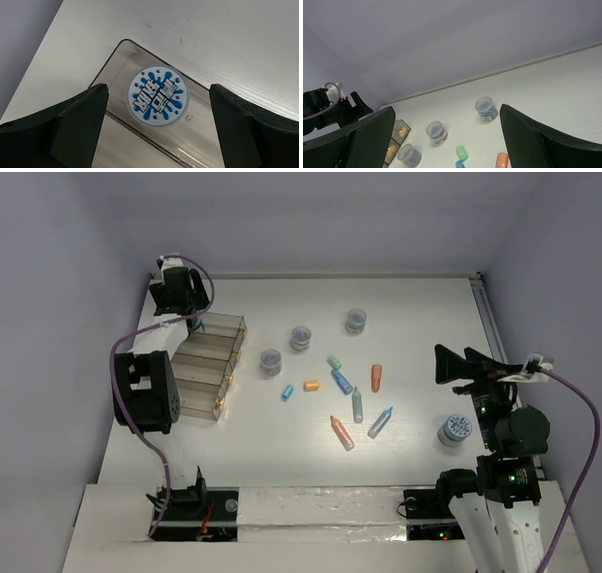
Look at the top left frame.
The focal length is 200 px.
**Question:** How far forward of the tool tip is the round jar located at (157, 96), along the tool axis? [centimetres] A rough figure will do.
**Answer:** 2

